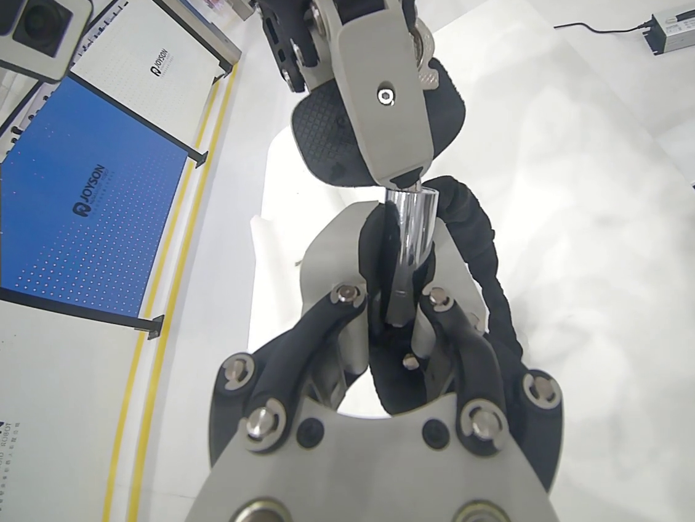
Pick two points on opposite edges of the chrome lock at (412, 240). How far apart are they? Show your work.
Physical size ≈ 4.7 cm
Edge pixels: (412, 186), (412, 319)
Apparent size = 319 - 186 = 133 px
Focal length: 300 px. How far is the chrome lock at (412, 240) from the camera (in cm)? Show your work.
Depth = focal length * physical size / apparent size = 300 * 4.7 / 133 = 10.6 cm
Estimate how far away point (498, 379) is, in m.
0.067
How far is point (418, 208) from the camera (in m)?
0.098
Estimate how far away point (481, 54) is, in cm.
47.1
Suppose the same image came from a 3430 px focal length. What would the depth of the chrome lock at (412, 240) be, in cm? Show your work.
Depth = focal length * physical size / apparent size = 3430 * 4.7 / 133 = 121.2 cm
